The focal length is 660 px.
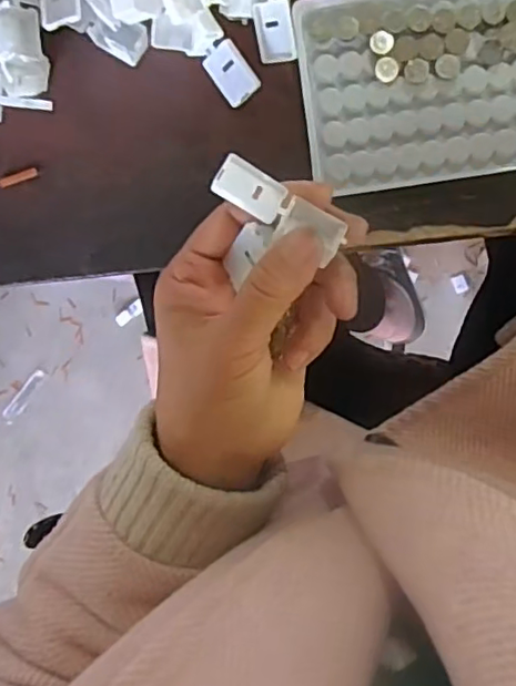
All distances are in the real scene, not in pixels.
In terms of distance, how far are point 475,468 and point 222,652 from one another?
203 millimetres

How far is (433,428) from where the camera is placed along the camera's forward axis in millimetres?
385

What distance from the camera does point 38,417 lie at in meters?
1.19

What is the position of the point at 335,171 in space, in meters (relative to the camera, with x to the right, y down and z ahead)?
(0.039, -0.086, 0.324)

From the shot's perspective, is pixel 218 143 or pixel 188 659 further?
pixel 218 143

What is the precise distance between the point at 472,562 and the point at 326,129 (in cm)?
21.3

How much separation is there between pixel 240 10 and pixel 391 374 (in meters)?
0.35

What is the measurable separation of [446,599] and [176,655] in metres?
0.10

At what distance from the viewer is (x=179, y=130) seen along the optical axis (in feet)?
1.13

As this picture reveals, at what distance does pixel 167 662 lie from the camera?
0.24m

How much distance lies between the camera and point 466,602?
0.20 meters

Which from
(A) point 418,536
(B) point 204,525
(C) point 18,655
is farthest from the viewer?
(C) point 18,655

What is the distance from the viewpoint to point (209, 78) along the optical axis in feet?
1.09

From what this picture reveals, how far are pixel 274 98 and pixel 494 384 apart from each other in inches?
7.83

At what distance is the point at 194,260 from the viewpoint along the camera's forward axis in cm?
28.4

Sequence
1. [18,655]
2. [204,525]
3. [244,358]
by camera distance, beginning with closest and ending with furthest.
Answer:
1. [244,358]
2. [204,525]
3. [18,655]

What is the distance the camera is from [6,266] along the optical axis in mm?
377

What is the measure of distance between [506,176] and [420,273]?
71.6cm

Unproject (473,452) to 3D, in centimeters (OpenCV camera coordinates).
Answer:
(12.6, 6.4, 37.9)

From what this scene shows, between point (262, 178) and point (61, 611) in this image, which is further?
point (61, 611)

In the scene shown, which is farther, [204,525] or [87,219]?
[87,219]

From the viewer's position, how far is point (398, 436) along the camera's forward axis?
391mm

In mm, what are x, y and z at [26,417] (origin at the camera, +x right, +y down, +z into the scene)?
(-403, 129, 1194)
